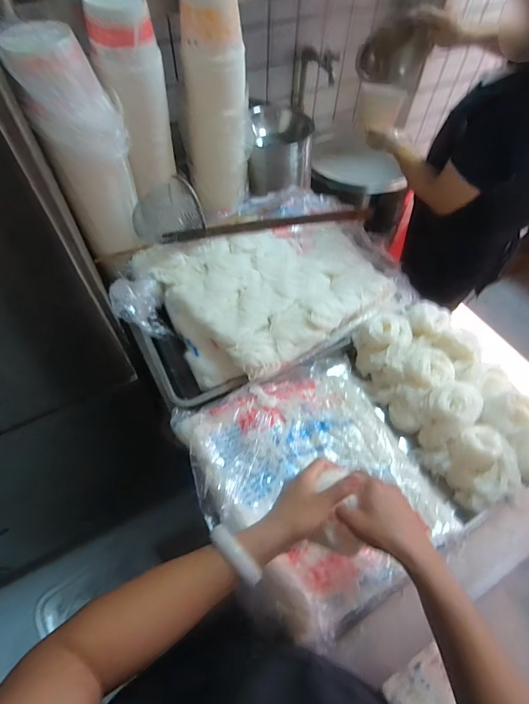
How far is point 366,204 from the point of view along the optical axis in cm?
125.1

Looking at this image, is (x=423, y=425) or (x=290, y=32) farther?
(x=290, y=32)

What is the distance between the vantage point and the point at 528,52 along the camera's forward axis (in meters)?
0.633

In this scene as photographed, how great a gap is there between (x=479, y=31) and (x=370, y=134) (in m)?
0.291

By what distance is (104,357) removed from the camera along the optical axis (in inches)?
37.92

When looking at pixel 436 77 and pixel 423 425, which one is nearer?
pixel 423 425

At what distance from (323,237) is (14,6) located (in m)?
0.677

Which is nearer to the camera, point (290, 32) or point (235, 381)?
point (235, 381)

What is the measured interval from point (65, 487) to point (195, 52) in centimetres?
107.4

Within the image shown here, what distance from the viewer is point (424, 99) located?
130.6 centimetres

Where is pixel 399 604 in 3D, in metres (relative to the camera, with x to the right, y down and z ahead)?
(0.199, 0.373, 0.542)

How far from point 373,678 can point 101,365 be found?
846 mm

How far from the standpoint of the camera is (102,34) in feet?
1.939

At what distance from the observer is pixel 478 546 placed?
0.613 m

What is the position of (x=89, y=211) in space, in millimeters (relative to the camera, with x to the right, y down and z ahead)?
(-357, -287, 748)

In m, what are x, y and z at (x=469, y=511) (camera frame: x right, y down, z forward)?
(0.340, 0.265, 0.610)

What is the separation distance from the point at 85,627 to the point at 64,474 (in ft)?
2.545

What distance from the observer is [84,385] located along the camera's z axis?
0.947 m

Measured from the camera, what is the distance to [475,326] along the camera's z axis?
6.085ft

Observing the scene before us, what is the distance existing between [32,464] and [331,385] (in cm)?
74.9

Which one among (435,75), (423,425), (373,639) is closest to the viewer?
(373,639)

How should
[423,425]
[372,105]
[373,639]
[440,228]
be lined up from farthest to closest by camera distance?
[372,105]
[440,228]
[423,425]
[373,639]

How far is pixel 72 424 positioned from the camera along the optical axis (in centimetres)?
95.1
